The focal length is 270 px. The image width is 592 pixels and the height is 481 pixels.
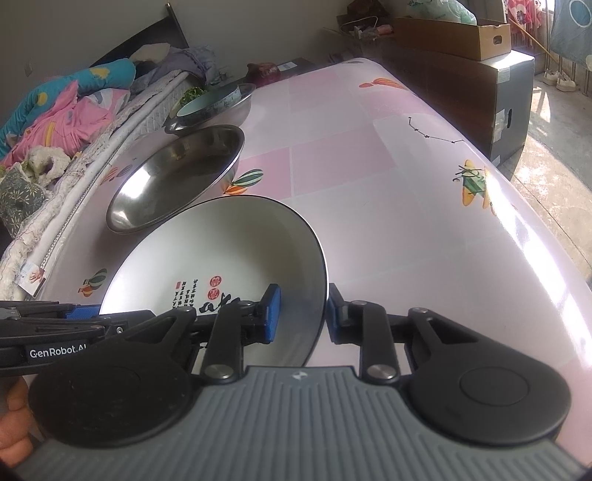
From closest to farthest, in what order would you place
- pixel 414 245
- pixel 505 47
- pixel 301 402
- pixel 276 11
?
1. pixel 301 402
2. pixel 414 245
3. pixel 505 47
4. pixel 276 11

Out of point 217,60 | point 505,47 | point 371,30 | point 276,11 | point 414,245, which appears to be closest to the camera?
point 414,245

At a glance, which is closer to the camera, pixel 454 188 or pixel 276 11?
pixel 454 188

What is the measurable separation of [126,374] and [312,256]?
0.381ft

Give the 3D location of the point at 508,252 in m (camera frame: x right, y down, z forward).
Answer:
(0.141, 0.018, 0.147)

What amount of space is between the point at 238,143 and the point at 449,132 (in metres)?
0.239

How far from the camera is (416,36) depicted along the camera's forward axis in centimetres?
75.8

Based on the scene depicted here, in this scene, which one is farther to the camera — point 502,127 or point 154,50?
point 154,50

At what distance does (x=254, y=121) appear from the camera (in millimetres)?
419

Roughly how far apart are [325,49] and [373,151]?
1.823 m

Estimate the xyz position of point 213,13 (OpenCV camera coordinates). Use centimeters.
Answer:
(-58.1, -143.2, 139.8)

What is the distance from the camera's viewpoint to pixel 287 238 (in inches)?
6.79

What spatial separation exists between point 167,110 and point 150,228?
3.872 ft

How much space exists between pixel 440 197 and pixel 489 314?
102 mm

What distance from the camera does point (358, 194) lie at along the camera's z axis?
232mm

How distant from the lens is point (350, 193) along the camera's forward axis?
0.235m

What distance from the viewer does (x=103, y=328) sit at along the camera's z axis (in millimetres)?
125

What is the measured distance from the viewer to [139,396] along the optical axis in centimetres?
4.2

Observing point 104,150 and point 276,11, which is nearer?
point 104,150

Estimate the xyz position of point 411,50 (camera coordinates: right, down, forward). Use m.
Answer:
(0.419, -0.655, 0.823)

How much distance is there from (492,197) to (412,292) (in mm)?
108

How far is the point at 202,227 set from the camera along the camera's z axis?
8.19 inches

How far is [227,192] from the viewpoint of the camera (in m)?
0.295
